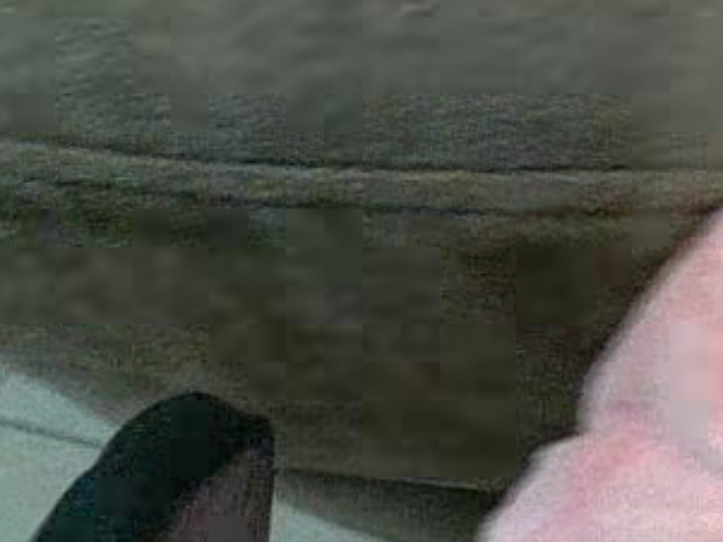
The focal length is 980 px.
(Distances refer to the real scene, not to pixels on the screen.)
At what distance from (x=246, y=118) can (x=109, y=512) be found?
7.8 cm

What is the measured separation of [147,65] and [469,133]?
4.6 centimetres

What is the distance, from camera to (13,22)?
5.79 inches

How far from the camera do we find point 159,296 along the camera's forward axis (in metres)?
0.19

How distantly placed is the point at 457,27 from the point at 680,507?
0.225 feet

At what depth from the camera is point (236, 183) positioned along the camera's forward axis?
5.98 inches

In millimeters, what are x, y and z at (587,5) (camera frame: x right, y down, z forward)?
(28, -32, 118)

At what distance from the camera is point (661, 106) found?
0.12 metres

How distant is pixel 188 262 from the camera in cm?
17.6

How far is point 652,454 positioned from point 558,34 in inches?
2.23

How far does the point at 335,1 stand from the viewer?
0.13m

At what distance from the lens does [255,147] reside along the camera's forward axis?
0.15 metres

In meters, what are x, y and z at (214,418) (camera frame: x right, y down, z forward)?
(-0.013, 0.014, 0.093)

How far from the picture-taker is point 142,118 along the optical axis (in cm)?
14.9

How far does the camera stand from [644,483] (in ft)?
0.41

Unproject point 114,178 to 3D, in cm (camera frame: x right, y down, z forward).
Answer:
(-3.8, -1.4, 16.0)

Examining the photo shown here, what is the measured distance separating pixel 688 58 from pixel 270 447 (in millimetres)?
68

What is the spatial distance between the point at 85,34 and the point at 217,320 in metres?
0.07

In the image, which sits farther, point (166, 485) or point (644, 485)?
point (644, 485)
